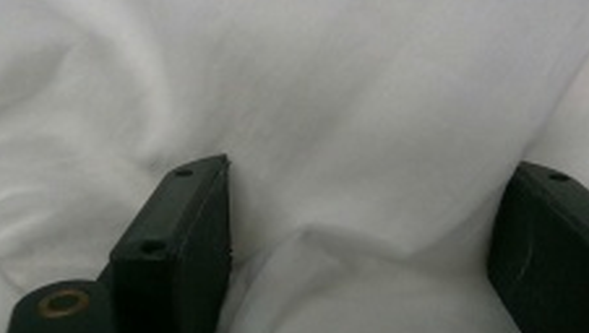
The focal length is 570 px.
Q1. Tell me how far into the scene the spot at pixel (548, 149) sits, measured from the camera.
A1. 116 millimeters

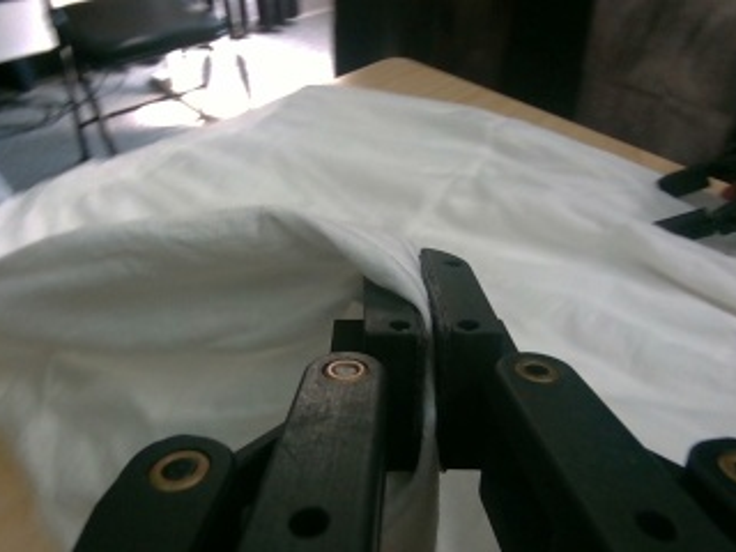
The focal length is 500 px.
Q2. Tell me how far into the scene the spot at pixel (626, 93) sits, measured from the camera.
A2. 1301 millimeters

